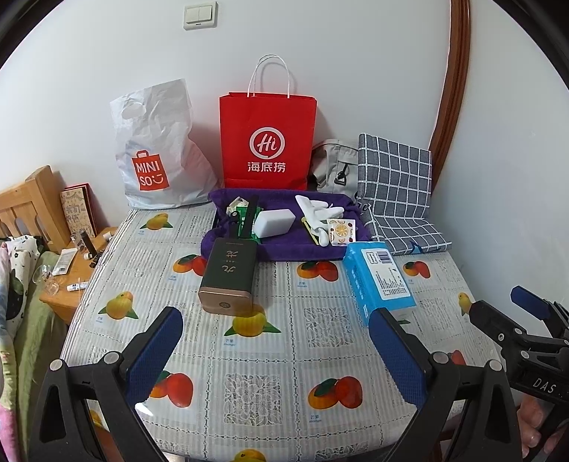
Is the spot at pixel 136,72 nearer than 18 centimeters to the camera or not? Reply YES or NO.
NO
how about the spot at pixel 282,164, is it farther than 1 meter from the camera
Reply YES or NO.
NO
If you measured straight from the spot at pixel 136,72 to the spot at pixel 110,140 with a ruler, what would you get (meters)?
Somewhere around 0.242 meters.
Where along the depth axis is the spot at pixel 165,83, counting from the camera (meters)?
I'd say 0.335 meters.
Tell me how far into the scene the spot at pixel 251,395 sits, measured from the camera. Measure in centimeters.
The depth is 25.4 centimeters.
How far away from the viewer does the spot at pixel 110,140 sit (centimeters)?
It's roughly 54.0 centimeters from the lens.
